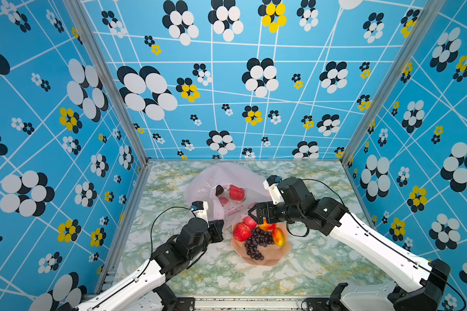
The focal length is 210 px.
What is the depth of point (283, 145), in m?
1.197
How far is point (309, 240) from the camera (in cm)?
91.7
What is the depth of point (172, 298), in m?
0.665
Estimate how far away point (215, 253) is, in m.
0.885
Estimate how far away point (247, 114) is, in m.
1.051
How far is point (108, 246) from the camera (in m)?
0.925
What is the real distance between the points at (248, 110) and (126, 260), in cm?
87.0
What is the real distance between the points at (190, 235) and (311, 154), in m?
0.959
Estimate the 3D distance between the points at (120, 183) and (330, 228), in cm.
95.3
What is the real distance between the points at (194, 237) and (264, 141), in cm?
77.2
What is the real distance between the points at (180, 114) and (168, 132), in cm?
13.6
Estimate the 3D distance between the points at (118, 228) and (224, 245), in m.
0.530
